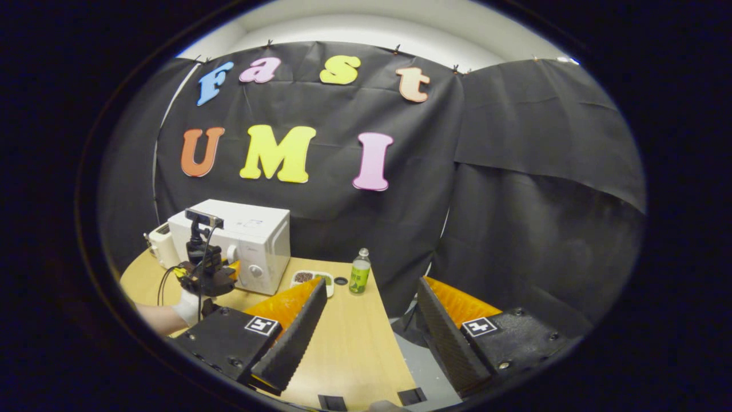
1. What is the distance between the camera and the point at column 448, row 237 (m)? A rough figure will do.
0.90 m
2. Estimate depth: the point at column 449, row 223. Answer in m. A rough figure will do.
0.92 m
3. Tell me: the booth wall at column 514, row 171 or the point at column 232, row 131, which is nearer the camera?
the booth wall at column 514, row 171
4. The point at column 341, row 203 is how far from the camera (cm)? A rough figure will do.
85 cm
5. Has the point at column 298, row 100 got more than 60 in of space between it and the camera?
no
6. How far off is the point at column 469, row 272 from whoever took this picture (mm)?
712 mm
